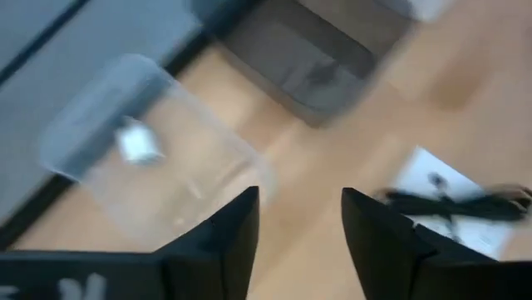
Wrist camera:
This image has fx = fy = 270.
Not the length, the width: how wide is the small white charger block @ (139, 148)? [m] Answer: 0.04 m
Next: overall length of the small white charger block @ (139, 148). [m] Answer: 0.05 m
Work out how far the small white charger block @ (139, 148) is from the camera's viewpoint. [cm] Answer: 29 cm
